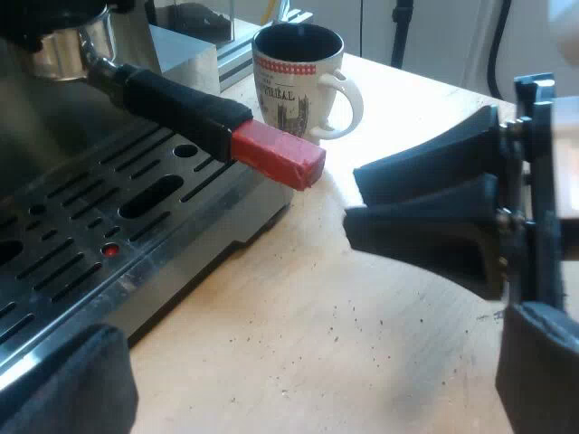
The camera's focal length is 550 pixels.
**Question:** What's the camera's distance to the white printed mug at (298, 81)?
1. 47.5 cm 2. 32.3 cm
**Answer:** 1. 47.5 cm

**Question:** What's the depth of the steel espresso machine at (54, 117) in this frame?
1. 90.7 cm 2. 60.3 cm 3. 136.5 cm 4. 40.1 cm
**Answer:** 4. 40.1 cm

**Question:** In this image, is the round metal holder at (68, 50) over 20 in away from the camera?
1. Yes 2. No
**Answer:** 2. No

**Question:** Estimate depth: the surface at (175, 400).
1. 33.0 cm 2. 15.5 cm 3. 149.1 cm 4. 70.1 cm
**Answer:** 1. 33.0 cm

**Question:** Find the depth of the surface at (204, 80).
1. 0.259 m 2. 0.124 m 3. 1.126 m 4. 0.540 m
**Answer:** 4. 0.540 m

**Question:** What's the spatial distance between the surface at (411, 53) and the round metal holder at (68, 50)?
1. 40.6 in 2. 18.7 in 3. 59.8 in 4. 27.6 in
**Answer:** 1. 40.6 in

